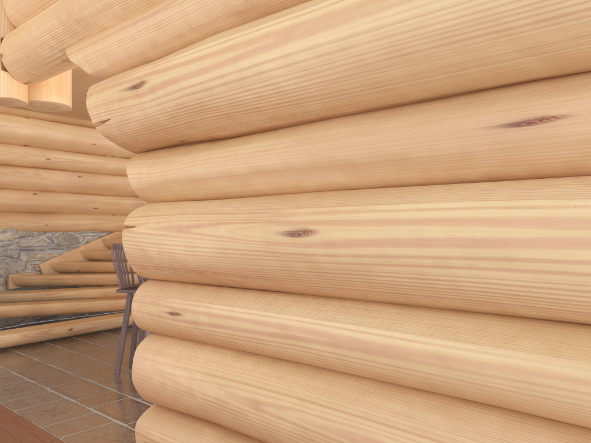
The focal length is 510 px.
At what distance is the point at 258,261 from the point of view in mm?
2229

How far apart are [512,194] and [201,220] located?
146 cm

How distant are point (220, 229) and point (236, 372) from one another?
0.66 metres

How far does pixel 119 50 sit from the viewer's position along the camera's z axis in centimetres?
316

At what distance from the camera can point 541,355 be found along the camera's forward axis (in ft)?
4.94

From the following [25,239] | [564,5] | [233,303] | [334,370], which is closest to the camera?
[564,5]

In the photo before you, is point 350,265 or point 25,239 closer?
point 350,265

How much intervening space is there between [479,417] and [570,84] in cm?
109

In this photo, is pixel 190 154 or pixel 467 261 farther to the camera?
pixel 190 154

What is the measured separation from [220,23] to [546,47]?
1.63 m

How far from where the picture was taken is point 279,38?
2.12 metres

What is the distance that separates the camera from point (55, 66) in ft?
13.2

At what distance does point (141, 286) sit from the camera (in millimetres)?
2964

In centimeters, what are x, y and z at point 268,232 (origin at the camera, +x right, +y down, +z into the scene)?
(-12, 5, 218)

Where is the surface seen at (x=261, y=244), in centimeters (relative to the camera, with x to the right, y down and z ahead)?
(-14, 10, 219)

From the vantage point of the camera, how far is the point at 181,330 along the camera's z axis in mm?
2643

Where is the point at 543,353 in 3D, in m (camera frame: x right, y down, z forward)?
(0.73, 0.39, 1.51)

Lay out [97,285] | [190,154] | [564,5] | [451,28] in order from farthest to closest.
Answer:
[97,285] → [190,154] → [451,28] → [564,5]

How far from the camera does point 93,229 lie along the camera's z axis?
8.67 meters

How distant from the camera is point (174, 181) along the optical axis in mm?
2823

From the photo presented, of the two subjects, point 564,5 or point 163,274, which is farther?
point 163,274

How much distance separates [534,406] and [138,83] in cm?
242

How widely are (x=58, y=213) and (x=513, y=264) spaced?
8159 mm
